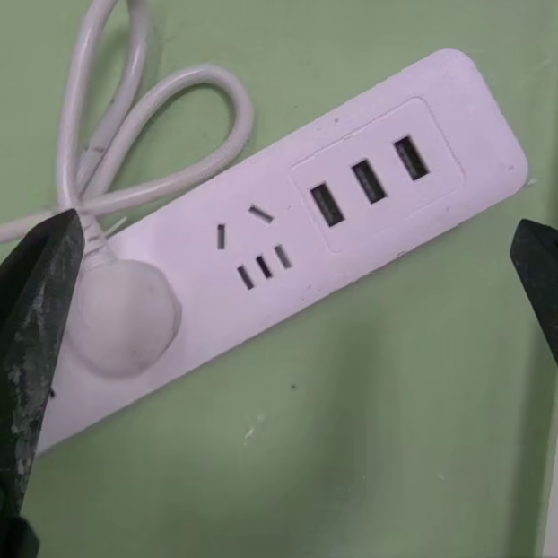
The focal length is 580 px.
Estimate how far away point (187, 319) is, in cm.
17.8
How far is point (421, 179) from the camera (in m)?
0.17
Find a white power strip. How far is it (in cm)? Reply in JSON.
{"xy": [406, 160], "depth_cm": 17.1}
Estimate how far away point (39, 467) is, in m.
0.22
